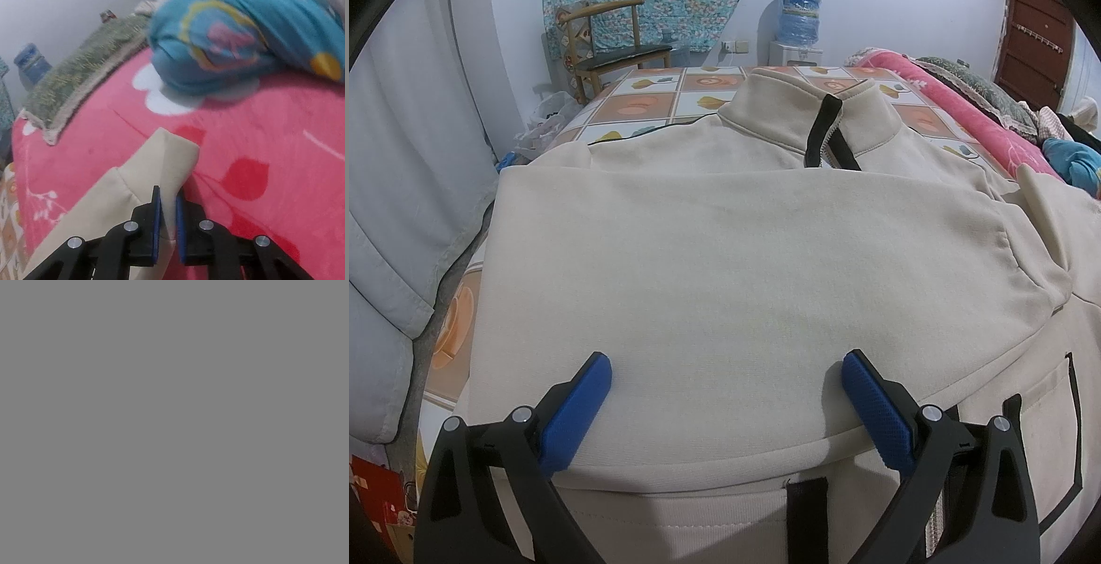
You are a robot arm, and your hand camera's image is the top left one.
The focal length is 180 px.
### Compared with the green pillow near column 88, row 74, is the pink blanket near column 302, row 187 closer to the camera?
yes

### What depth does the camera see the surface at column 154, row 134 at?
~220 millimeters

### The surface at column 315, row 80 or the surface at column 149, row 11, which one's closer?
the surface at column 315, row 80

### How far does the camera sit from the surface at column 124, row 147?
~238 millimeters

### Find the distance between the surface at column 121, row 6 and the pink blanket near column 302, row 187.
~2110 millimeters

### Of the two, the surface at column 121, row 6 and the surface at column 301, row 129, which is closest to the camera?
the surface at column 301, row 129

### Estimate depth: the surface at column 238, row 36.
~177 millimeters

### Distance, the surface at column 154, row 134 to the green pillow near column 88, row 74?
~280 millimeters

